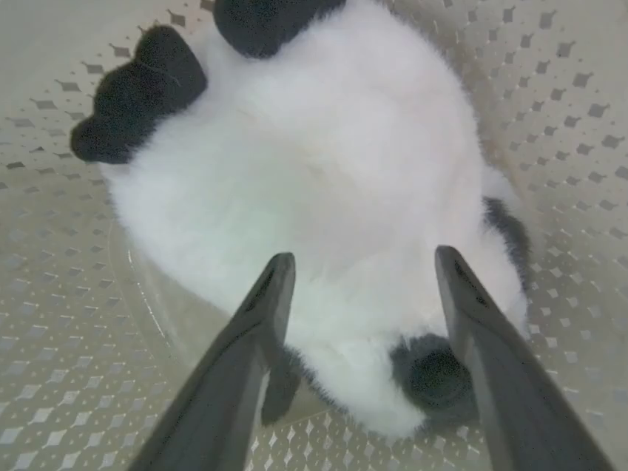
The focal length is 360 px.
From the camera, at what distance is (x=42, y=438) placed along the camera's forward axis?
0.18 metres

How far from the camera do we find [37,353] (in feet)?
0.63

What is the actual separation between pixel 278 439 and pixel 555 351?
0.526 ft

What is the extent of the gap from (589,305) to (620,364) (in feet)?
0.10

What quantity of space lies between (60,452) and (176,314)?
102 mm

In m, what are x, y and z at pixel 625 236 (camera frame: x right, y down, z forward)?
(0.126, 0.001, 0.129)

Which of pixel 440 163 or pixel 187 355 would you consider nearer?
pixel 440 163

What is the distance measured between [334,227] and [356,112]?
0.04m

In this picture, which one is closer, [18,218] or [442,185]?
[442,185]

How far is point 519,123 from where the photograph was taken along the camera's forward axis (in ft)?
0.55

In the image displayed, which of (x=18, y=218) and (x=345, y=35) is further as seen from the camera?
(x=18, y=218)

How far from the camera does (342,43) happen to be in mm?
126

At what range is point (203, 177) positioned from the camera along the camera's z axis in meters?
0.13

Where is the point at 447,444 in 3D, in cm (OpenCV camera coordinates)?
(6.0, 9.6, 15.8)

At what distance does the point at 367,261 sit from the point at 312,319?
3.1 centimetres

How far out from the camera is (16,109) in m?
0.17

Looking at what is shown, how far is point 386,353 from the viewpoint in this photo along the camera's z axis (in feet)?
0.45

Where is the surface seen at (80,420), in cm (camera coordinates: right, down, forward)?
(-11.7, 9.3, 19.4)

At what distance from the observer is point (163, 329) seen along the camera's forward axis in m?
0.26

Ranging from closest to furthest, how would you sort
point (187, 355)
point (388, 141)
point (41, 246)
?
point (388, 141) < point (41, 246) < point (187, 355)

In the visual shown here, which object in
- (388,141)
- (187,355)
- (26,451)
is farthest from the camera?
(187,355)

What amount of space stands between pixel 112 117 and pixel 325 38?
78mm

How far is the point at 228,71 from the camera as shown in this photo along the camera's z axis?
0.434ft
